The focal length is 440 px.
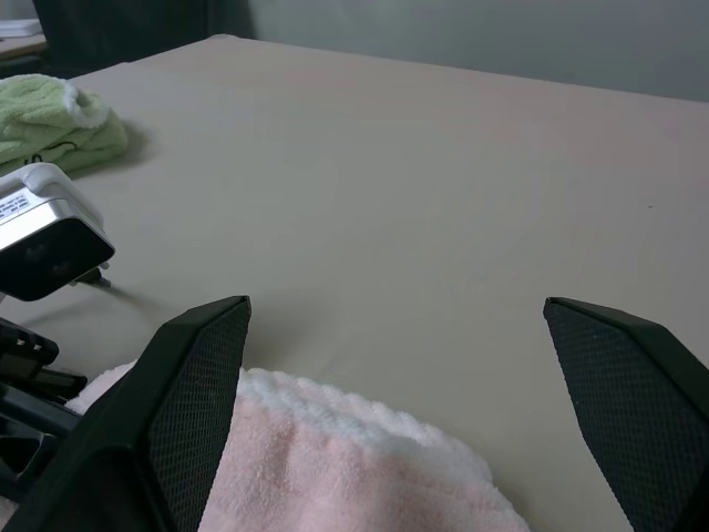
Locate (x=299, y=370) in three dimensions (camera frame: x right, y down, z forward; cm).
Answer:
(-2.3, 4.8, 20.0)

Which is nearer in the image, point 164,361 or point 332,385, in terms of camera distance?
point 164,361

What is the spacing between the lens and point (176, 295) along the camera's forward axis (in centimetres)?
25.0

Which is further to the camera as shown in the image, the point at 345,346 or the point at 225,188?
the point at 225,188

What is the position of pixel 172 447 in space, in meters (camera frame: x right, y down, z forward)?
(-0.025, 0.026, 0.062)

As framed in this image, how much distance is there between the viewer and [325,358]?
206 millimetres

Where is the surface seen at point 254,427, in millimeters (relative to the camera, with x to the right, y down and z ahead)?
(-34, 57, 155)

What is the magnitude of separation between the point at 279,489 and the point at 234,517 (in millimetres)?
16

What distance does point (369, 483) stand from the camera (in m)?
0.140

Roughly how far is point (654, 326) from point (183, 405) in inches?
3.12

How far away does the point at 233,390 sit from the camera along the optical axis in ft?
0.290

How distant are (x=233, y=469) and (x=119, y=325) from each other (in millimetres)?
128

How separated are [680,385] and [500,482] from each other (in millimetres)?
110

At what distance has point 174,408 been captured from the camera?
0.206 ft

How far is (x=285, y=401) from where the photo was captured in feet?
0.562

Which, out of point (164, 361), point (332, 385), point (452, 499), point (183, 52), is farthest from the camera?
point (183, 52)

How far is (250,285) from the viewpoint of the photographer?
25.3 cm

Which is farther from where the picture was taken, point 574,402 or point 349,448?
point 349,448

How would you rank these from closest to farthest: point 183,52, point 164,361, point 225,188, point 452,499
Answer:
1. point 164,361
2. point 452,499
3. point 225,188
4. point 183,52

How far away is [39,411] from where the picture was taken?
0.527ft

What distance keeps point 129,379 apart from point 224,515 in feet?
0.317

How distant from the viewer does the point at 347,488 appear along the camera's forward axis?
0.140m

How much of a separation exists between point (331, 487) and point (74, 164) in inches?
15.37
